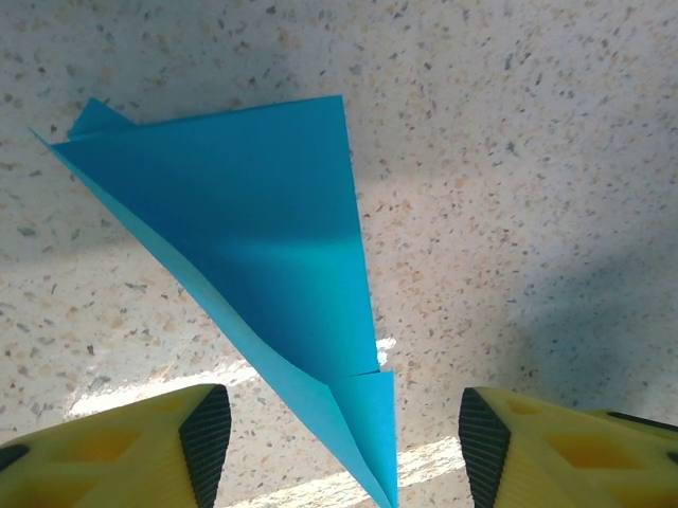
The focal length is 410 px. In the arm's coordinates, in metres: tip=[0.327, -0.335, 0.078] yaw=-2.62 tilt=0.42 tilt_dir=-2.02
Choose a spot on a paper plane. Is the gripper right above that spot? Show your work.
Paper plane: at (254, 243)
Going straight down, the gripper lands at: (286, 308)
Offset right in the picture ~ -0.010 m
Offset up in the picture ~ 0.025 m
Picture right, in the arm's axes = (cos(yaw), sin(yaw)) = (cos(-2.62), sin(-2.62)) = (-0.867, -0.498)
Picture up, in the arm's axes = (-sin(yaw), cos(yaw)) = (0.498, -0.867)
Move = offset right * picture right + offset up * picture up = -0.010 * (-0.867, -0.498) + 0.025 * (0.498, -0.867) = (0.021, -0.017) m
Goal = tip + move = (0.327, -0.335) + (0.021, -0.017) = (0.348, -0.352) m
Length of the move = sqrt(0.021**2 + (-0.017)**2) = 0.027 m
Lined up (within 0.02 m)? 0.027 >= 0.02, so no
